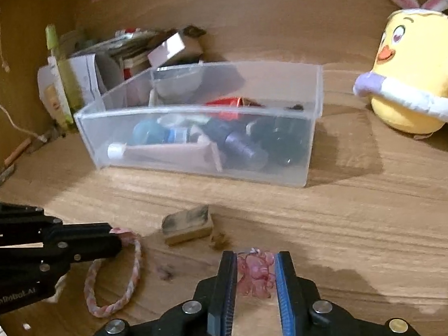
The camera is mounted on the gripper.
<question>Taking the small translucent pink charm as reference, does the small worn block at [187, 222] lie to the right or left of it in the picture?</question>
<answer>Left</answer>
<question>So to get the small worn block at [187, 222] to the small translucent pink charm, are we moving it closer to the camera or farther from the camera?</question>
<answer>Closer</answer>
<question>Picture-wise, does getting the small translucent pink charm to the small worn block at [187, 222] require moving it down or up?</question>
<answer>Up</answer>
